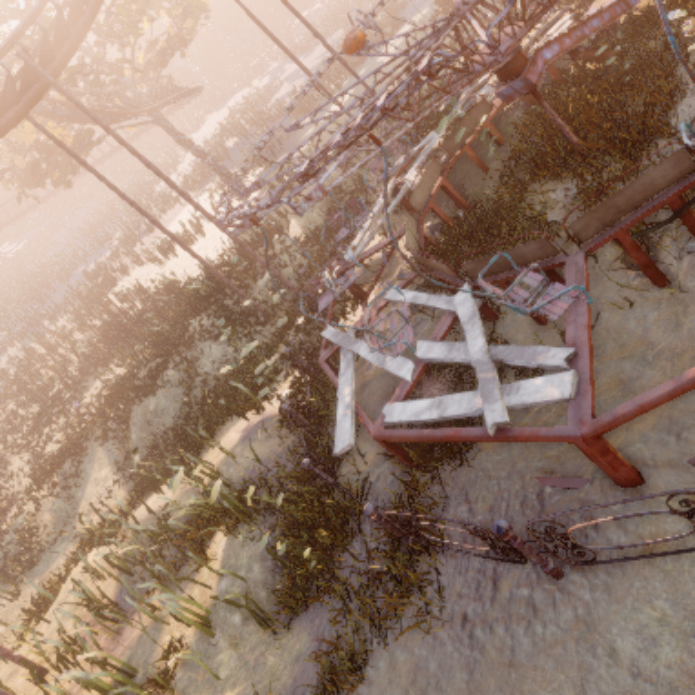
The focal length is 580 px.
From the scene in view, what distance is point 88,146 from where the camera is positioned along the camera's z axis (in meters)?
26.9

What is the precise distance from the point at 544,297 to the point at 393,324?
2.60 metres

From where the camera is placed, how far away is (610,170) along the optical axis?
8.82 meters

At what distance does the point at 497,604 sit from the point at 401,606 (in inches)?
51.6

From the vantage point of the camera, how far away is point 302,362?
502 inches

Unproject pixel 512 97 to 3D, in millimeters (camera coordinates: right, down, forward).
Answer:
(2657, -4074, 9002)

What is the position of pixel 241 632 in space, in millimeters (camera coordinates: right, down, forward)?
(-1704, 4352, 9913)

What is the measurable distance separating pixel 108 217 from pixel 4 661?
41223 mm

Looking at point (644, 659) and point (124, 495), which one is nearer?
point (644, 659)

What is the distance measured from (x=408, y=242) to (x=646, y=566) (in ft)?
21.2

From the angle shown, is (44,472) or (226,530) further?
(44,472)

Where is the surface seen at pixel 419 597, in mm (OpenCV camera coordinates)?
(763, 2651, 6916)

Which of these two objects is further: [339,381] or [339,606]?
[339,381]

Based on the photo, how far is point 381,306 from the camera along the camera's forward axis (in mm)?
10618

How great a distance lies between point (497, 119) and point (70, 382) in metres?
22.9

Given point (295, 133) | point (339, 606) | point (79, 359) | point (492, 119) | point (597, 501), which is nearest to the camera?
point (597, 501)

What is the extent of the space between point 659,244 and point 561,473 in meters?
3.49

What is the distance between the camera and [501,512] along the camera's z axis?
7114mm

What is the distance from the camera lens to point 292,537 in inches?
391

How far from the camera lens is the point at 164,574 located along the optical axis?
12.9 metres

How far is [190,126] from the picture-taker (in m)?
54.9

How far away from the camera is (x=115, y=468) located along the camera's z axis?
19.4m

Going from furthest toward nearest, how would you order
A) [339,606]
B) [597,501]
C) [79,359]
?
[79,359], [339,606], [597,501]
